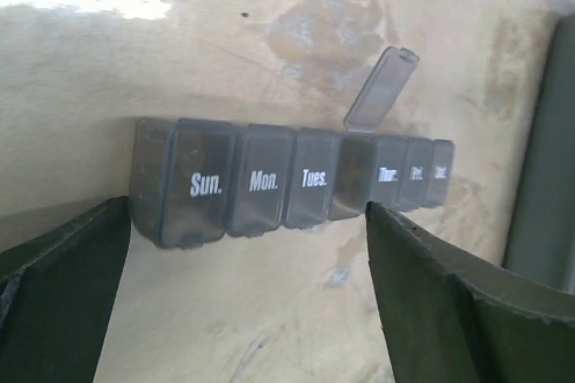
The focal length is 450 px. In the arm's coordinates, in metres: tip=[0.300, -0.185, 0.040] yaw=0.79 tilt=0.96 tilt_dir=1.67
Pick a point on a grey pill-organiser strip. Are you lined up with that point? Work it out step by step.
Grey pill-organiser strip: at (208, 179)
Going straight down, the gripper lands at: (235, 207)
Offset right in the picture ≈ -0.011 m
Offset up in the picture ≈ 0.012 m
Picture right, in the arm's axes = (cos(yaw), sin(yaw)) = (cos(0.79), sin(0.79)) = (0.704, 0.710)
Picture up, in the arm's axes = (-sin(yaw), cos(yaw)) = (-0.710, 0.704)
Move = offset right × picture right + offset up × picture up = -0.011 × (0.704, 0.710) + 0.012 × (-0.710, 0.704) = (-0.016, 0.001) m
Goal = tip + move = (0.300, -0.185) + (-0.016, 0.001) = (0.284, -0.184) m
Distance to move = √((-0.016)² + 0.001²) = 0.016 m
Lined up (within 0.02 m)? 0.016 < 0.02, so yes
